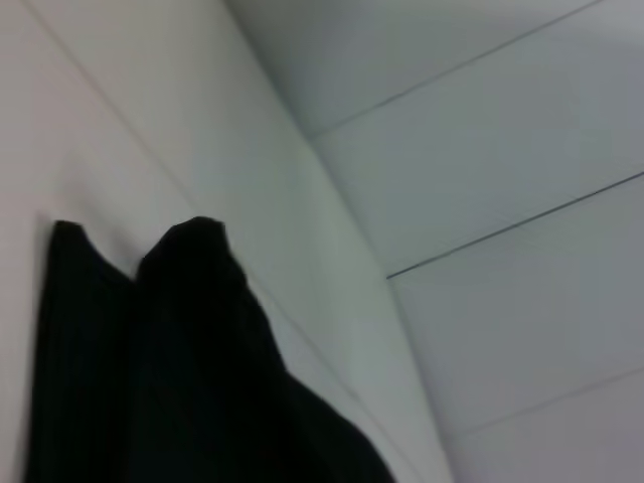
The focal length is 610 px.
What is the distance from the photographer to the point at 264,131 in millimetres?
820

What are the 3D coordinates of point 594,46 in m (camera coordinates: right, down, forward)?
(0.483, -0.345, 1.074)

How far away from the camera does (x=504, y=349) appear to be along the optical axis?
3.664 feet

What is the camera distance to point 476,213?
4.088 feet

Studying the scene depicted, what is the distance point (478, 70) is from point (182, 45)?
0.630 m

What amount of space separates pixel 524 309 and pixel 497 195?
9.21 inches

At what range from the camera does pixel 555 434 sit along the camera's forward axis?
998 mm

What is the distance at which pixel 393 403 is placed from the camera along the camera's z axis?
0.840 metres

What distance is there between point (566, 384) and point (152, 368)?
2.977ft

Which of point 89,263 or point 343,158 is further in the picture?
point 343,158

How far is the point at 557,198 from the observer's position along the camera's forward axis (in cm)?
123.6

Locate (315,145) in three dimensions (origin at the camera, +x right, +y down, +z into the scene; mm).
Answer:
(0, -186, 1138)

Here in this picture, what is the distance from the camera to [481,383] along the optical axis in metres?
1.099

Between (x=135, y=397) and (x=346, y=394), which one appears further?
(x=346, y=394)

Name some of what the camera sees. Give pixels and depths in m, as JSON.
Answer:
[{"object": "grey panelled wall", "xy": [483, 131], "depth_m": 1.147}, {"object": "shirt", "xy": [192, 353], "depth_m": 0.343}]

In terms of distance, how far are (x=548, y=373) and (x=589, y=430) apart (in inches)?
4.41

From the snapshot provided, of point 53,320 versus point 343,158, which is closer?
point 53,320

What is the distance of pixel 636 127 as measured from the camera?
1.158 meters
